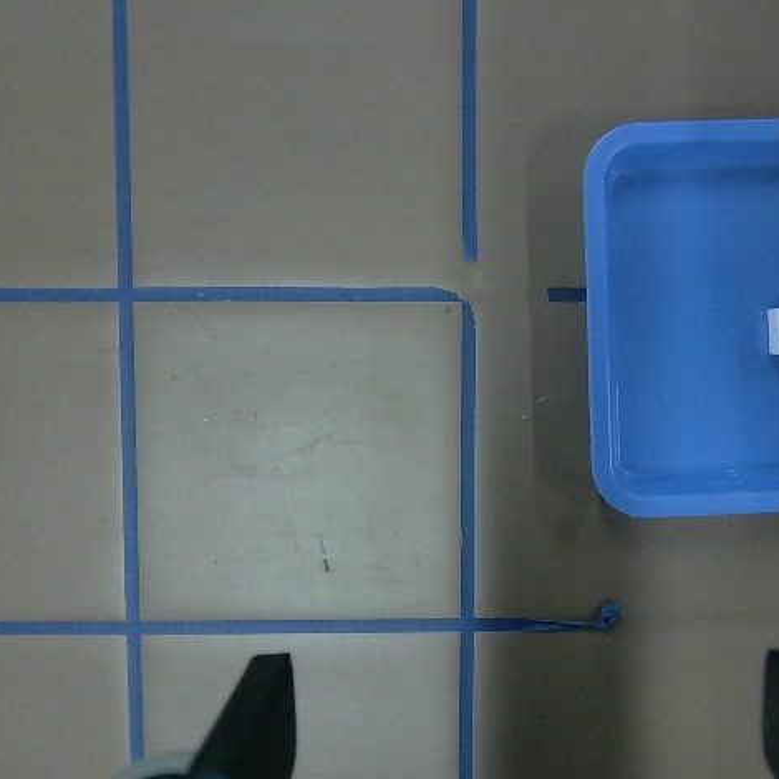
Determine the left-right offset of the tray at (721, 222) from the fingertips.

6.4 inches to the right.

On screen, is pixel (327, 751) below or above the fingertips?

Below.

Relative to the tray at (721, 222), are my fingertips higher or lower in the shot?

Lower.

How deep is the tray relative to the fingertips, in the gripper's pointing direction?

15.6 inches.

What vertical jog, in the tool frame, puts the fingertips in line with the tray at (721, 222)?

5.1 inches up.

